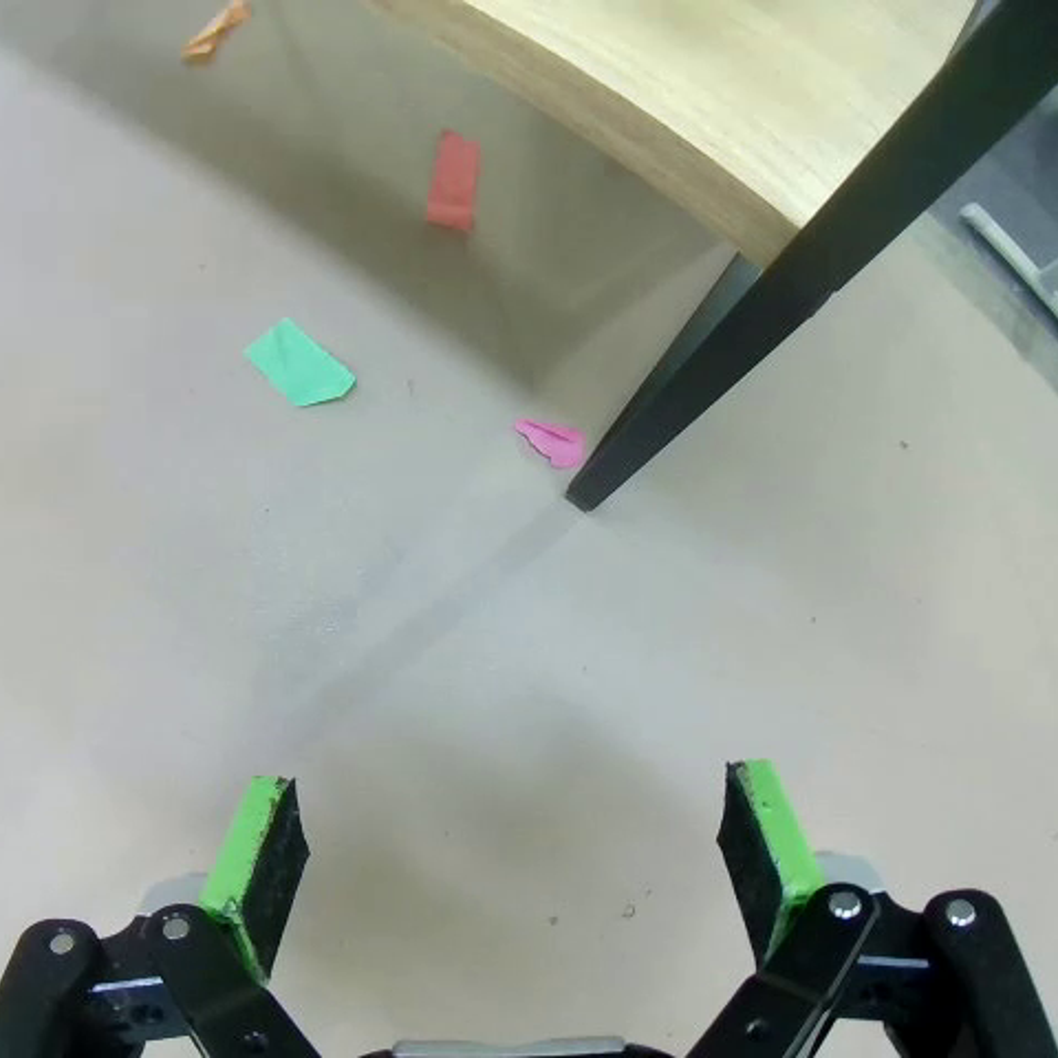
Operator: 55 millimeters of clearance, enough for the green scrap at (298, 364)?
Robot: Yes.
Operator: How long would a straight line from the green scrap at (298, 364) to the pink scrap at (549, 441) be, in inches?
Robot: 3.6
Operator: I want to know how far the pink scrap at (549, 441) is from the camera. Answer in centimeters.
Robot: 27.1
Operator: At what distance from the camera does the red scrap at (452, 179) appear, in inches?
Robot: 11.3
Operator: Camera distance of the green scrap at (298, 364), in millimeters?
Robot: 267
